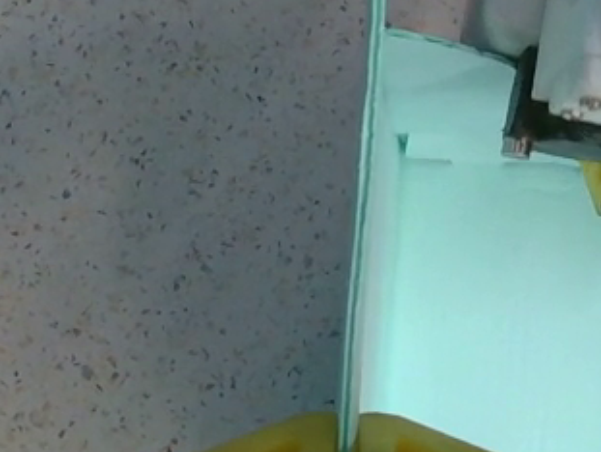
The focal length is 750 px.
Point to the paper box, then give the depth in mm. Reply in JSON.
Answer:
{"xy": [530, 311], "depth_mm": 252}

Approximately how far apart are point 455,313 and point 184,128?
115mm

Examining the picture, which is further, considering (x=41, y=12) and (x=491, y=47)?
(x=41, y=12)

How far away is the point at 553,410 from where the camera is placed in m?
0.25

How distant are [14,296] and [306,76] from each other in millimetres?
129

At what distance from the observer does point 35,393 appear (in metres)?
0.27

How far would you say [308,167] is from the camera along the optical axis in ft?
0.87

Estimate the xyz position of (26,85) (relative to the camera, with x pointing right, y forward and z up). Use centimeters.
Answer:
(-10.0, 27.6, 5.1)

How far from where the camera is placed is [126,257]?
269mm

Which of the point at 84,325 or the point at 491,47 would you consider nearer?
the point at 491,47

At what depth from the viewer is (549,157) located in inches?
9.91

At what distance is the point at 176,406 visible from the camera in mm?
265

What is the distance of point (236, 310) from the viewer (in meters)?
0.26

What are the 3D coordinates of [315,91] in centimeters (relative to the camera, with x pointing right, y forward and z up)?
(0.6, 26.6, 4.8)

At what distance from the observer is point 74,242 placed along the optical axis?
0.27 m

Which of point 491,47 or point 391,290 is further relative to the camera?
point 391,290

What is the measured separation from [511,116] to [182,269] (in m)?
0.16

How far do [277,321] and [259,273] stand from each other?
0.058ft
